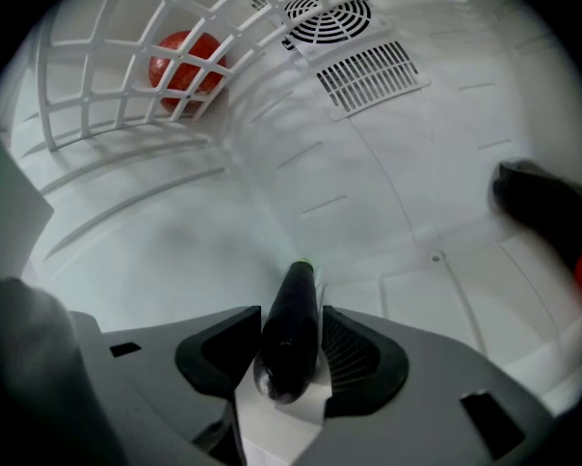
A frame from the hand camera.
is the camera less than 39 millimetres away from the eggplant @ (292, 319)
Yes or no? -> no
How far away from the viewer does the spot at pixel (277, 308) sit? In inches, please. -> roughly 4.1 inches
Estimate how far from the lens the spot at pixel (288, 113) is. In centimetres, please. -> roughly 11.7 centimetres
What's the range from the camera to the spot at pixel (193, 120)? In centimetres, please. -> roughly 12.1 centimetres
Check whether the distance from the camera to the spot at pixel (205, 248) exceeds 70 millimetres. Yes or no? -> yes
